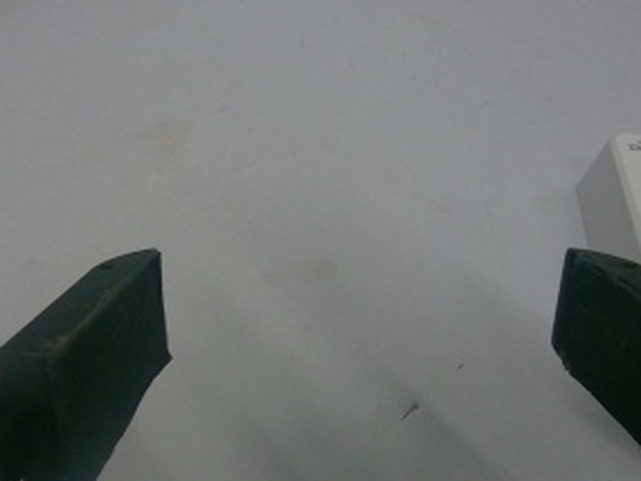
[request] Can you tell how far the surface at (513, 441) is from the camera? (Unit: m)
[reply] approximately 0.12m
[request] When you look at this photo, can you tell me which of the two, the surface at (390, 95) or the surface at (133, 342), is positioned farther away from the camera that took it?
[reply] the surface at (390, 95)
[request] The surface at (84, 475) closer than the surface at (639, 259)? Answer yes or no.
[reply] yes
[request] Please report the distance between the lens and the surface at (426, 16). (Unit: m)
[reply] approximately 0.25m
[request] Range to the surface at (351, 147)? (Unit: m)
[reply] approximately 0.19m
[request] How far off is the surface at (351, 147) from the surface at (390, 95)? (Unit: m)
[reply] approximately 0.04m
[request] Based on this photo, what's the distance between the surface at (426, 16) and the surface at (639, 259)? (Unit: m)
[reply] approximately 0.17m
